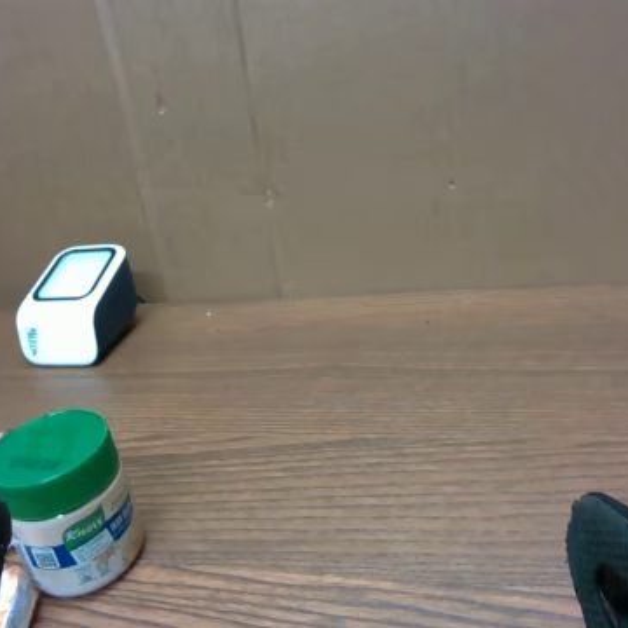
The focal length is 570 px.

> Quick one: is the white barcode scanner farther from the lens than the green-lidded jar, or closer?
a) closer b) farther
b
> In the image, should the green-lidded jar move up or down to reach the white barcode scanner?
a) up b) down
a
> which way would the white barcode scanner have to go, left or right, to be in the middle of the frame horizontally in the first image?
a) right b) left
a
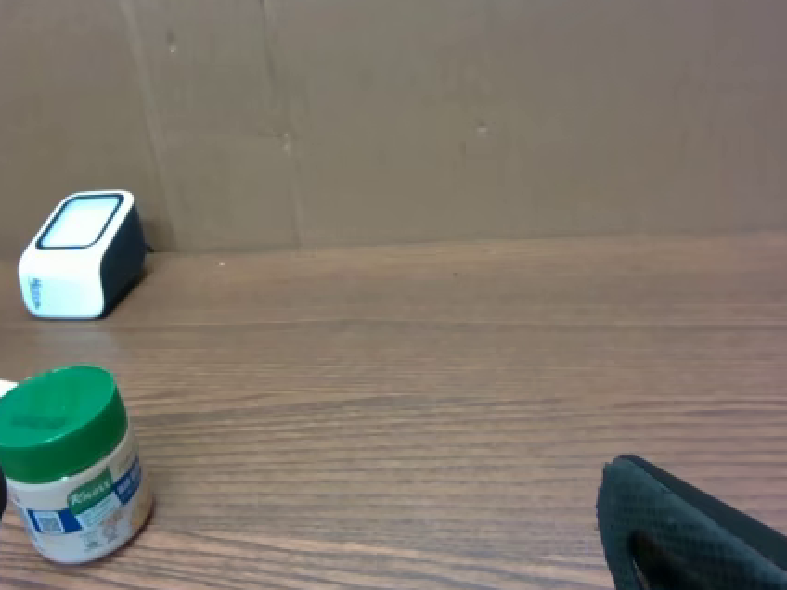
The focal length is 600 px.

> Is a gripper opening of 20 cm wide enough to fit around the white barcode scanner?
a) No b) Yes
b
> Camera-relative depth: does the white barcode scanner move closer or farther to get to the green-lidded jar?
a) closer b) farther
a
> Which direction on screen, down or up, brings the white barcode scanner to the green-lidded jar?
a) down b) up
a
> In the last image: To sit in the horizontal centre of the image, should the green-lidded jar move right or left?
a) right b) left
a
